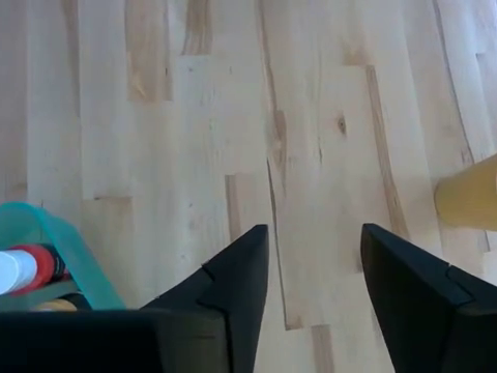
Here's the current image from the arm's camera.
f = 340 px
Aiming the end effector at the white cap requires, in the camera image, a move down.
The TCP must translate sideways to align with the white cap, by 7.3 inches left.
Compared with the jaws, the teal bin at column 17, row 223 is off to the left.
Along the tool axis, the teal bin sits beyond the tool tip by 5.7 inches.
